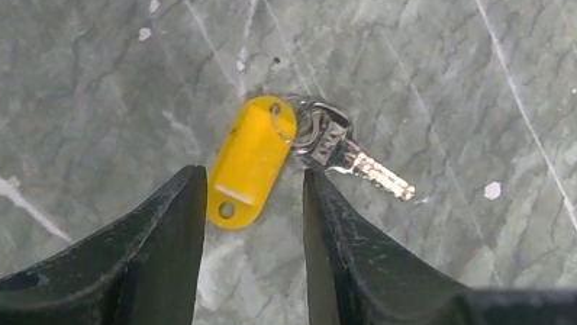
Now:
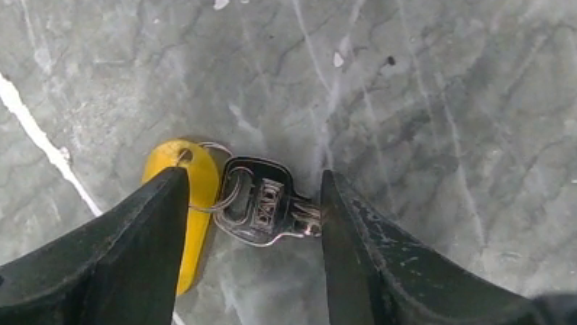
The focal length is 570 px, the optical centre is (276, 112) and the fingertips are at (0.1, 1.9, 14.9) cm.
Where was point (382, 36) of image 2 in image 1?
[267, 45]
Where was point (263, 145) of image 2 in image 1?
[193, 138]
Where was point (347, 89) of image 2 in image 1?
[250, 84]
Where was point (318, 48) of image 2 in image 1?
[224, 59]
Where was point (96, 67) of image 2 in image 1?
[38, 100]
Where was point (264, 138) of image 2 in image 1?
[194, 132]
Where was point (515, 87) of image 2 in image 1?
[358, 66]
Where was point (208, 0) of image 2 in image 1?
[133, 34]
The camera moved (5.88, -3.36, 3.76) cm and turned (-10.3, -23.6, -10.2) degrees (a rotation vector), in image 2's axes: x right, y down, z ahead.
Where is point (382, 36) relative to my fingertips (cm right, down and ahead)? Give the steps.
Same point in image 1: (267, 45)
Lens distortion: small
Corrected for the turn = (267, 45) rotated by (10.3, 23.6, 10.2) degrees = (543, -52)
Parallax in x = 543 - 382 = 161 px
Pixels from centre = 543 - 276 = 267 px
Depth = (focal length · move right - pixels from centre · move ahead) / parallax = (570 · 5.88 - 267 · 3.76) / 161 = (3351.6 - 1003.92) / 161 = 2347.68 / 161 = 14.6 cm
Right of the camera = (x - centre x) · depth / focal length = (382 - 276) · 14.6 / 570 = 2.7 cm
Down from the camera = (y - centre y) · depth / focal length = (36 - 112) · 14.6 / 570 = -1.9 cm
From the fingertips = (right, down, depth) - fingertips = (2.7, -1.9, 14.6) - (0.1, 1.9, 14.9) = (2.6, -3.8, -0.3) cm
Would closing now pinch that exact spot? no
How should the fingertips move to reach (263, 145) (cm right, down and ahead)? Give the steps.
Same point in image 1: (193, 138)
Lens distortion: small
Corrected for the turn = (193, 138) rotated by (10.3, 23.6, 10.2) degrees = (438, 39)
Parallax in x = 438 - 263 = 175 px
Pixels from centre = 438 - 276 = 162 px
Depth = (focal length · move right - pixels from centre · move ahead) / parallax = (570 · 5.88 - 162 · 3.76) / 175 = (3351.6 - 609.12) / 175 = 2742.48 / 175 = 15.7 cm
Right of the camera = (x - centre x) · depth / focal length = (263 - 276) · 15.7 / 570 = -0.4 cm
Down from the camera = (y - centre y) · depth / focal length = (145 - 112) · 15.7 / 570 = 0.9 cm
From the fingertips = (right, down, depth) - fingertips = (-0.4, 0.9, 15.7) - (0.1, 1.9, 14.9) = (-0.5, -1.0, 0.8) cm
Would closing now pinch that exact spot? maybe
